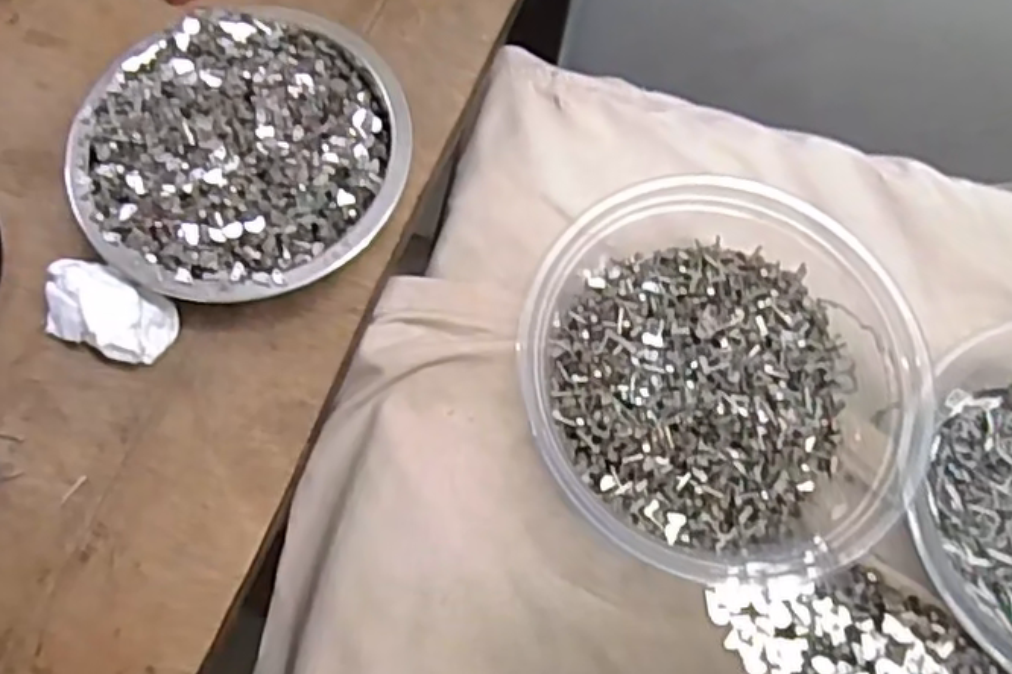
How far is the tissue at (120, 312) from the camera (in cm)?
30.8
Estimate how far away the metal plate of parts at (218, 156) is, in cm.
33.2
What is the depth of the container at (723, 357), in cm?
31.0
